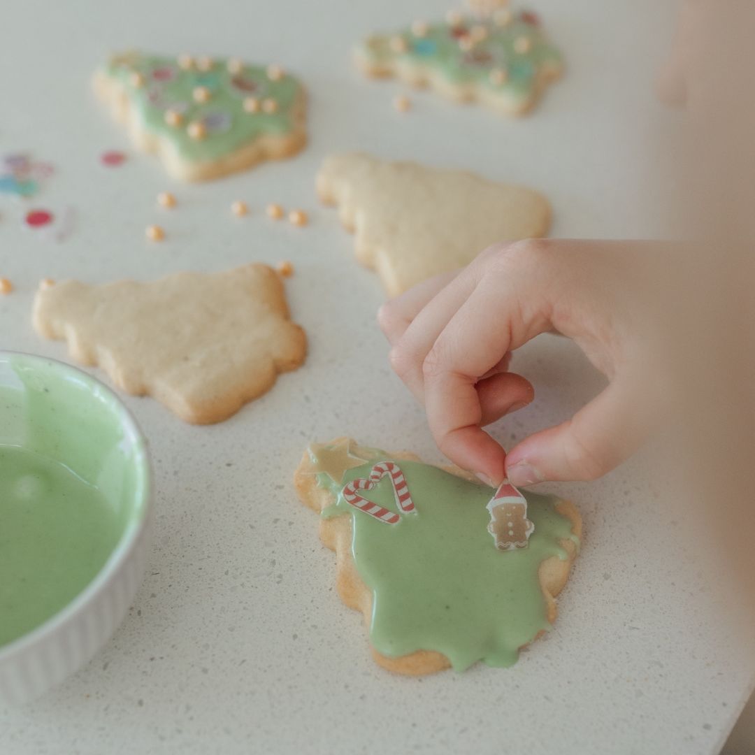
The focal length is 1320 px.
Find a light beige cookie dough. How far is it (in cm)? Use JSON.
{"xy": [180, 337], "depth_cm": 41.2}
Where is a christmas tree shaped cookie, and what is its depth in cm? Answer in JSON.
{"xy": [435, 558], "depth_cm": 35.7}
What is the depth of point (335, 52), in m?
0.54
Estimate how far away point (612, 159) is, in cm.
49.6
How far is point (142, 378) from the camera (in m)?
0.40
